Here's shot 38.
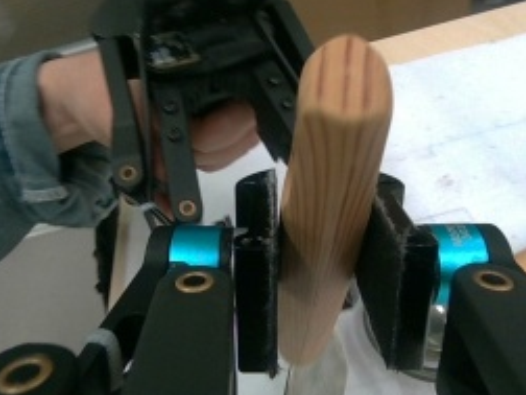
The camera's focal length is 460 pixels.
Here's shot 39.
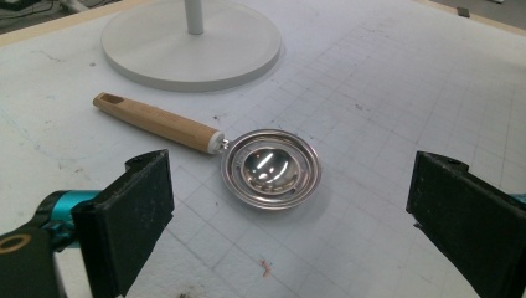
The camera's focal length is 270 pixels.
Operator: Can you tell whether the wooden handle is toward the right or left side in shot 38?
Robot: right
